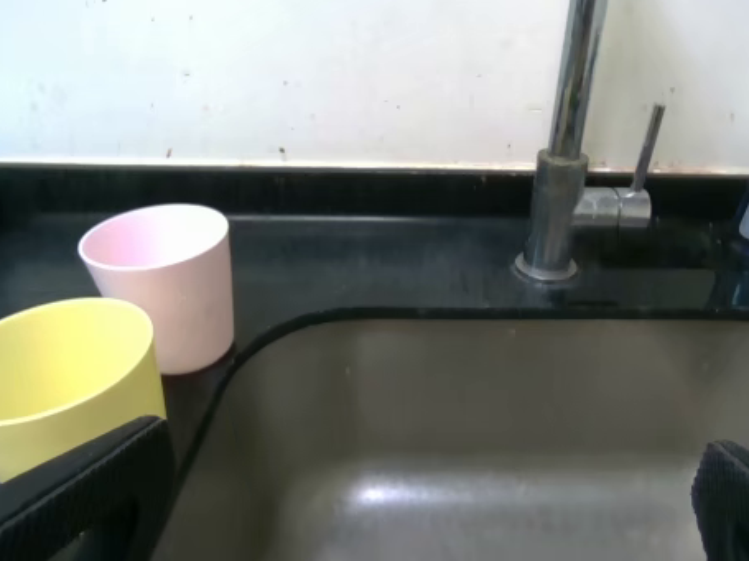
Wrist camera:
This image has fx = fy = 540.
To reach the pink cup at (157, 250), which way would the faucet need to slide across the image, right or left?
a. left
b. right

a

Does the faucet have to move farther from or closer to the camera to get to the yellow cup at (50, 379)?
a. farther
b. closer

b

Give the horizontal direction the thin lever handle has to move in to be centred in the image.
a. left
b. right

a

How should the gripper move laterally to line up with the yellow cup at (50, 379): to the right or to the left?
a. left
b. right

a

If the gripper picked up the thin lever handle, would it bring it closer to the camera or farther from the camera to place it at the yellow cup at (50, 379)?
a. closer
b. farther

a

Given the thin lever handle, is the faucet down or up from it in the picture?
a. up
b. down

b

